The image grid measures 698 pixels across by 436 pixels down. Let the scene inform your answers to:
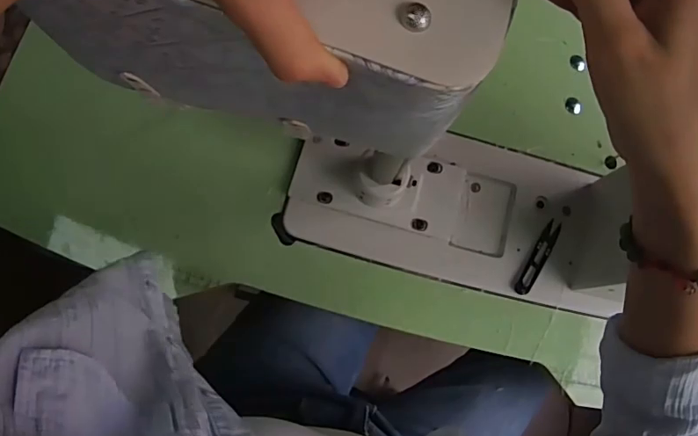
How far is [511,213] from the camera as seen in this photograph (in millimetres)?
660

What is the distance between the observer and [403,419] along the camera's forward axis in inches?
26.06

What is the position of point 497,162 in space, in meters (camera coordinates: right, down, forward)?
(0.189, -0.065, 0.667)

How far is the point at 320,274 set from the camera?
2.138 ft

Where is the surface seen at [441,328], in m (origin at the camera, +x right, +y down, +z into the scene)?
(0.112, 0.136, 0.643)

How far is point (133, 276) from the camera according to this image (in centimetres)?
46.2

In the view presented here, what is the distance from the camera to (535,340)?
64.0cm

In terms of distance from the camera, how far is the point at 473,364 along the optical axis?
0.736 metres

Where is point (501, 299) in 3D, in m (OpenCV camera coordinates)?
(0.186, 0.104, 0.645)

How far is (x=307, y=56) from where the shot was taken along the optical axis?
18.9 cm

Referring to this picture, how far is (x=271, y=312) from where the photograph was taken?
0.659m

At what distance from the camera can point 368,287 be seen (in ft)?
2.126
